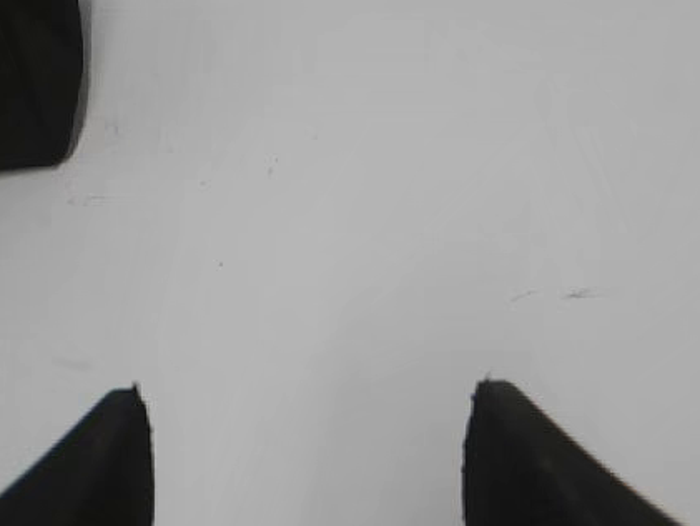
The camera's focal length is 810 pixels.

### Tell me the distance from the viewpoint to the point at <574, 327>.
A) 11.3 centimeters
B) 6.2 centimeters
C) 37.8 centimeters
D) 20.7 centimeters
C)

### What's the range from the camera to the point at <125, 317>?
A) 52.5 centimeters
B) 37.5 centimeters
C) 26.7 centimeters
B)

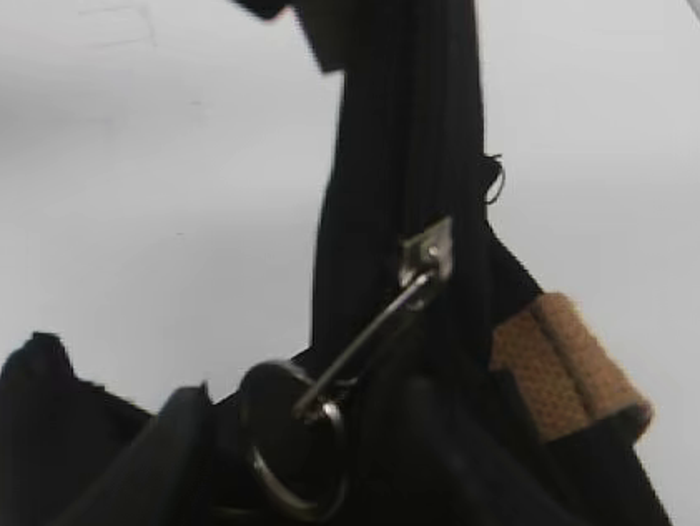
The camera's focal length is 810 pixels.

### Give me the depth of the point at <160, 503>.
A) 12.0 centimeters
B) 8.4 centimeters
B)

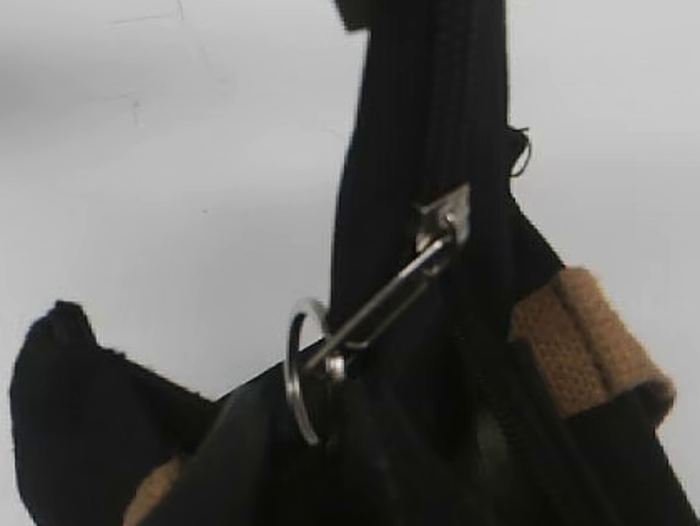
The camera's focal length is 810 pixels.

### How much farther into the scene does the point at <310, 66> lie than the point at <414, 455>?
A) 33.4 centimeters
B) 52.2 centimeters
A)

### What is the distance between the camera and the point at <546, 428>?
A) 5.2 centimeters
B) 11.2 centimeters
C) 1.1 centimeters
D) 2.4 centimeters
B)

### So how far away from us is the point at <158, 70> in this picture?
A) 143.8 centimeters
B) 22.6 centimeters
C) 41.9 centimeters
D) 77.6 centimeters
C)

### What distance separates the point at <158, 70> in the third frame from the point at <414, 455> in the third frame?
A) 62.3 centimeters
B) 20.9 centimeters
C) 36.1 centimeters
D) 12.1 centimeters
C)

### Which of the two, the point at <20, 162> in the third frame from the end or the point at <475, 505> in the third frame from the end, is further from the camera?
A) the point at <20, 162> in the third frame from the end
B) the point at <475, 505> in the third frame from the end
A)

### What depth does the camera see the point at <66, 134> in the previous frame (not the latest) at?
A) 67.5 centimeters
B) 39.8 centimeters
B)

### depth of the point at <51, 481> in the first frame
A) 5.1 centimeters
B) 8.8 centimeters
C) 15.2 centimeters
B)

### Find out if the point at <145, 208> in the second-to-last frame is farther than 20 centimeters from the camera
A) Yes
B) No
A)

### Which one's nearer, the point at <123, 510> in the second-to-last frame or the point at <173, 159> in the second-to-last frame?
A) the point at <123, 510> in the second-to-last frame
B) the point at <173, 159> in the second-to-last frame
A)

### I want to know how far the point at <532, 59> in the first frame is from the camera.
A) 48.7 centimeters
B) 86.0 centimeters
A)

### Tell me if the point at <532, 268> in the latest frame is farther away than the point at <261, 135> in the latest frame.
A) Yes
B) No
B)

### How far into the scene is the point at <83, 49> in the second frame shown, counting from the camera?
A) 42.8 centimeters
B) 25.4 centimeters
A)

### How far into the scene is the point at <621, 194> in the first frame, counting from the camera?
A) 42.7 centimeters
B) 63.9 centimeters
A)

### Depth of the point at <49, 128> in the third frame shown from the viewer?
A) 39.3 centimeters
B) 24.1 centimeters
A)

